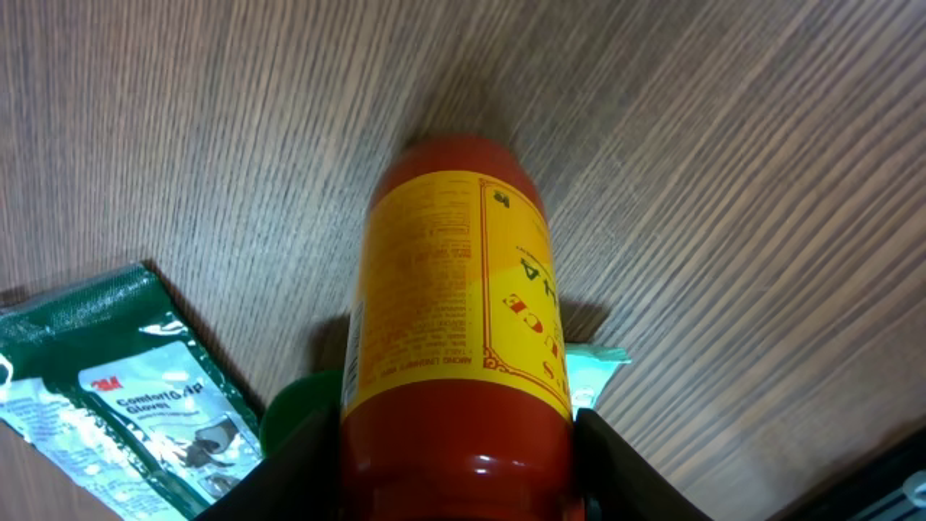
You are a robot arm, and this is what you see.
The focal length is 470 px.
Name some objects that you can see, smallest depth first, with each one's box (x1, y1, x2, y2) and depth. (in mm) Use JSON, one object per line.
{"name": "green round object", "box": [259, 370, 343, 457], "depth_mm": 209}
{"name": "teal plastic wrapper", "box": [566, 343, 631, 417], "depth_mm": 210}
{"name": "green glove package", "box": [0, 265, 260, 520], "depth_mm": 230}

